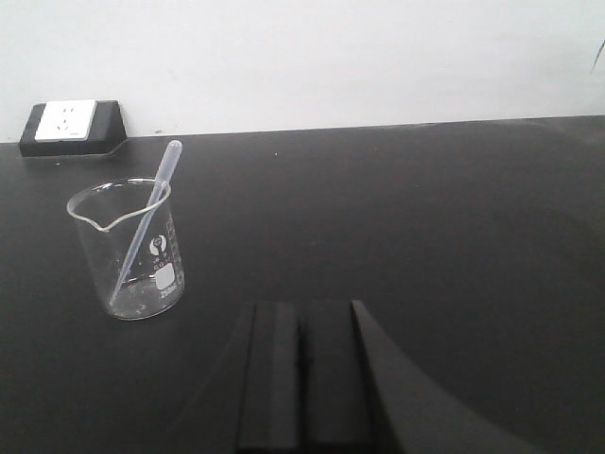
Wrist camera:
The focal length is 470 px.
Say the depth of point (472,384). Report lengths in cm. Close to 29.1 cm.
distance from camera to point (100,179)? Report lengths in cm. I'd say 63.8 cm.
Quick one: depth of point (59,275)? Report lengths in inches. The depth is 16.7 in.
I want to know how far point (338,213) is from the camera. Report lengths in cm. The depth is 50.8 cm.
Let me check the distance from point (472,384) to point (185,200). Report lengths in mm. Just about 387 mm.
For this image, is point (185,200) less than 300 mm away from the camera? nope
